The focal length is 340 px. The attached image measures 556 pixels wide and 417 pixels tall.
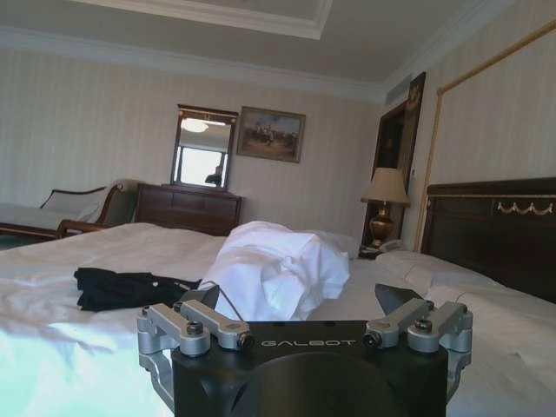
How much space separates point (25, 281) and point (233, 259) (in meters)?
0.61

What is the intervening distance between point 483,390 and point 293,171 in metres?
3.61

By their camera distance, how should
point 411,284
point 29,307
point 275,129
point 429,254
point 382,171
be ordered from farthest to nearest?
point 275,129 → point 382,171 → point 429,254 → point 411,284 → point 29,307

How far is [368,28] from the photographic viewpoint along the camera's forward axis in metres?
2.94

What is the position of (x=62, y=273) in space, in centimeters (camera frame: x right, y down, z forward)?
(-65.3, 18.2, 102.6)

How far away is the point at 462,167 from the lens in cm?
228.0

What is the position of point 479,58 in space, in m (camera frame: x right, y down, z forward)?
(1.329, -1.023, 2.251)

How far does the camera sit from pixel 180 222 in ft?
12.28

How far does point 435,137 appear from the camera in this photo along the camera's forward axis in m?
2.73

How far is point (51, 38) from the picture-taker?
400.7cm

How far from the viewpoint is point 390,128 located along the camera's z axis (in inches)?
156.97

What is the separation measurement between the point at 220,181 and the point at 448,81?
8.643ft

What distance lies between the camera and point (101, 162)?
13.517 feet

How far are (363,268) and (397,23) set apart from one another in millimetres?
2084

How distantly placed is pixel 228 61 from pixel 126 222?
87.65 inches

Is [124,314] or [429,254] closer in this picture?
[124,314]

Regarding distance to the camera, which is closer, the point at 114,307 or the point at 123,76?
the point at 114,307

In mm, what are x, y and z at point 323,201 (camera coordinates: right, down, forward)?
(551, -137, 4283)

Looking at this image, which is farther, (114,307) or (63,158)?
(63,158)

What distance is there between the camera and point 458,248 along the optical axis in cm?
213.4

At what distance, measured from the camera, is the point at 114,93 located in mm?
4082

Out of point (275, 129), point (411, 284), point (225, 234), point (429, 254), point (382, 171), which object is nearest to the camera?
point (411, 284)

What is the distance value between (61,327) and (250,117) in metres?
3.74
